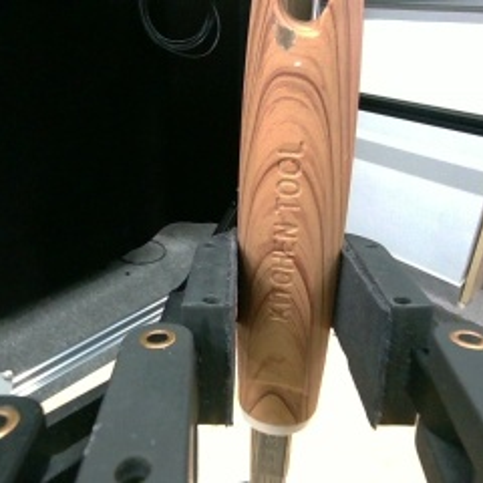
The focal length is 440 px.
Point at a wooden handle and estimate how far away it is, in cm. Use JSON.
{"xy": [300, 83], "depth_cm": 8.4}
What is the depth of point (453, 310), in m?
1.465
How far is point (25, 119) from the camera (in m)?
1.196
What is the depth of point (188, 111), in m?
1.601
